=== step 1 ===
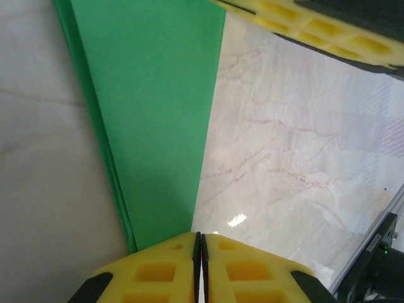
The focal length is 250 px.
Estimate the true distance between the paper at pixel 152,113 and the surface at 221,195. 4.8 centimeters.
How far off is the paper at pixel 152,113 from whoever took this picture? 7.2 centimeters.
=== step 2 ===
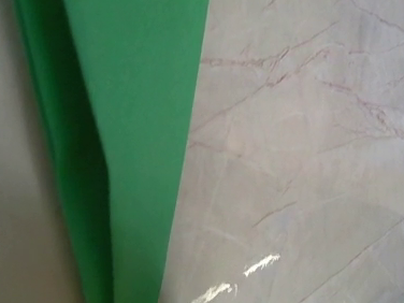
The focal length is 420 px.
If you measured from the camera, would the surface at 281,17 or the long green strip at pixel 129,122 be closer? The long green strip at pixel 129,122.
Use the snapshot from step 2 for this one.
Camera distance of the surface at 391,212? 17.3 centimeters.
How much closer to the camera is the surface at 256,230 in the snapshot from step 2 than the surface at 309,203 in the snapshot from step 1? 5.5 centimeters.
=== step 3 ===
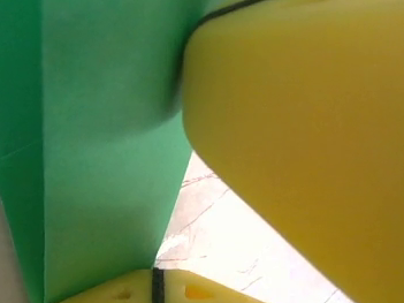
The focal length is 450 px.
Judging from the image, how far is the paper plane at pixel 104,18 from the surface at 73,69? 0.8 centimeters.
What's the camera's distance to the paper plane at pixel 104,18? 6.0 centimeters.
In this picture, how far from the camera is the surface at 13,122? 6.0 centimeters.
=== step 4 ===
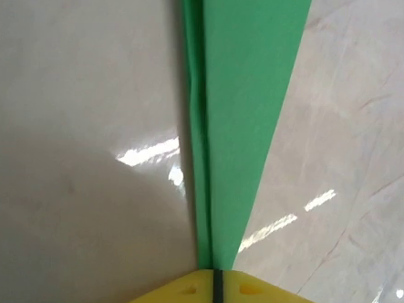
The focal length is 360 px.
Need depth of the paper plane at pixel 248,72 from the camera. 8.0 centimeters.
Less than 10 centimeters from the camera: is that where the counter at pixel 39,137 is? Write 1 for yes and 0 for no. 1
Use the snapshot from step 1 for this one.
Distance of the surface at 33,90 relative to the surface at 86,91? 1.1 centimeters.
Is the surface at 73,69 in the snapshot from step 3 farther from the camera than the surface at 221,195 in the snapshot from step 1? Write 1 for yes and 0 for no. 0
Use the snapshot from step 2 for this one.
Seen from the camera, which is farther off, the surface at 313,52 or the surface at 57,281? The surface at 313,52.
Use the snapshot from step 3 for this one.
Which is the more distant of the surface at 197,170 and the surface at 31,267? The surface at 197,170.
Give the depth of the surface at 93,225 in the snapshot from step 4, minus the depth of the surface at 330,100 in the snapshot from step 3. 3.1 centimeters.
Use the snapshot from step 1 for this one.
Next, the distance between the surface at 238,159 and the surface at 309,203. 8.8 centimeters.
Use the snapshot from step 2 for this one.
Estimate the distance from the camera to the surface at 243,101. 9.6 centimeters.
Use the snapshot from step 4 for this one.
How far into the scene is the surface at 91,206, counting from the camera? 6.9 centimeters.
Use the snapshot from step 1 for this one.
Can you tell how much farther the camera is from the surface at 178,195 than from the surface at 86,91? 2.5 centimeters.
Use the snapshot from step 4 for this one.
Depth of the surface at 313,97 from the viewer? 9.7 centimeters.
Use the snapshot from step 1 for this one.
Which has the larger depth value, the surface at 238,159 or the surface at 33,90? The surface at 238,159.
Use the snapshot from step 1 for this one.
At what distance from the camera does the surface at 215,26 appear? 7.9 centimeters.
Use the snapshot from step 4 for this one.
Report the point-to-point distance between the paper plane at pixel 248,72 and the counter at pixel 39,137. 4.5 centimeters.
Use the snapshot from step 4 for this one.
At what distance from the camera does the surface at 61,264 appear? 6.8 centimeters.
